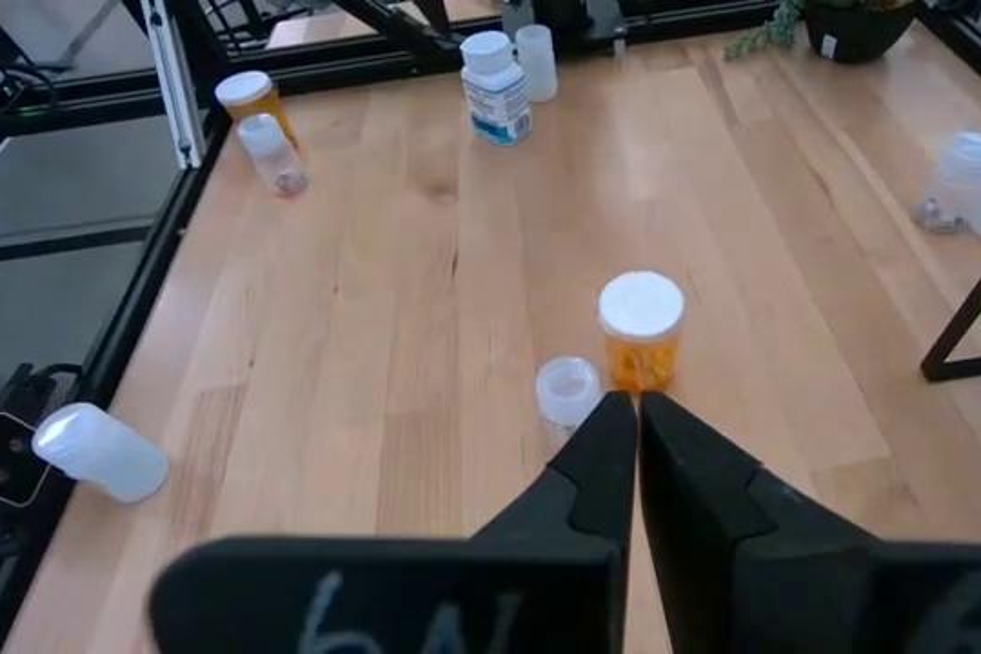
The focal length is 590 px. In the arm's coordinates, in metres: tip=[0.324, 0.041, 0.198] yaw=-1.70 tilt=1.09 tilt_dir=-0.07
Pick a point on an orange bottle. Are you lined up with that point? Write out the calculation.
Orange bottle: at (640, 331)
Spot straight below the gripper: below the picture
Error right in the picture ≈ 0.008 m
Error up in the picture ≈ 0.138 m
Picture right, in the arm's axes = (cos(yaw), sin(yaw)) = (cos(-1.70), sin(-1.70)) = (-0.129, -0.992)
Picture up, in the arm's axes = (-sin(yaw), cos(yaw)) = (0.992, -0.129)
Move = error right * picture right + error up * picture up = 0.008 * (-0.129, -0.992) + 0.138 * (0.992, -0.129) = (0.136, -0.026) m
Goal = tip + move = (0.324, 0.041) + (0.136, -0.026) = (0.460, 0.015) m
Length of the move = sqrt(0.136^2 + (-0.026)^2) = 0.138 m
Lined up (within 0.02 m)? 0.138 >= 0.02, so no
